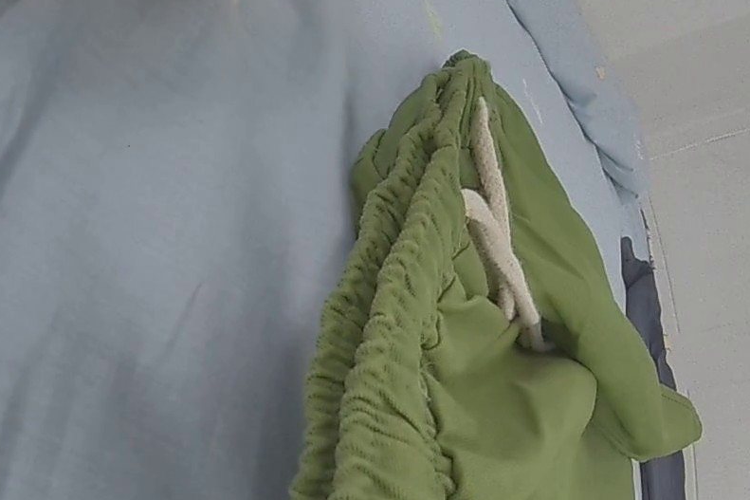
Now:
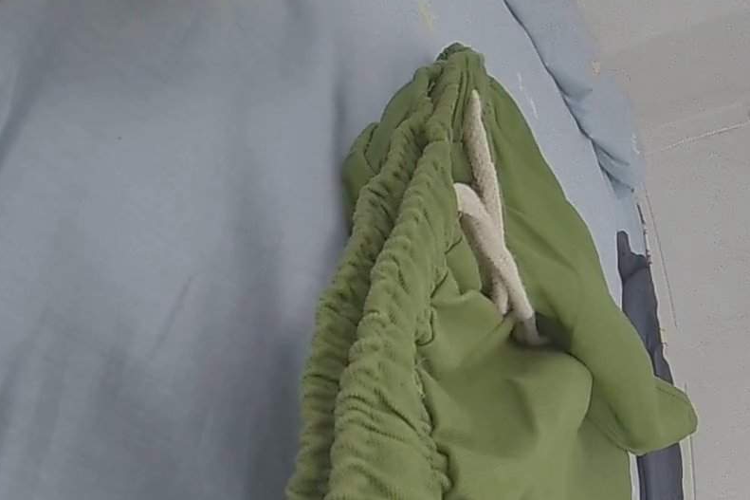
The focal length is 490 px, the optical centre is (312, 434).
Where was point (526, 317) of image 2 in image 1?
[532, 323]
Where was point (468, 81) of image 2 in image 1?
[475, 87]
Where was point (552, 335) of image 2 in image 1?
[557, 341]
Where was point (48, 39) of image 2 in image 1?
[60, 45]
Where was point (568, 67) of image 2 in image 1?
[572, 73]
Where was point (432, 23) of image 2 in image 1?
[440, 30]
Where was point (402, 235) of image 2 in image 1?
[409, 239]
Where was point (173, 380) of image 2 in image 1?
[183, 388]
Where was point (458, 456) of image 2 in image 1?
[462, 459]
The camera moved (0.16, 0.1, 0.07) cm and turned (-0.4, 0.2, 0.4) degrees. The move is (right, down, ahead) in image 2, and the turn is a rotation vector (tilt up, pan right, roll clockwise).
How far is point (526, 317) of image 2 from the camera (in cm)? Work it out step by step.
Match in image 1: (532, 323)
Lens distortion: too large to triangulate
Depth by eye ≈ 17.4 cm
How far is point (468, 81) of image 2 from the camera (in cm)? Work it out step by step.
Match in image 1: (475, 87)
Lens distortion: too large to triangulate
Depth by eye ≈ 15.7 cm
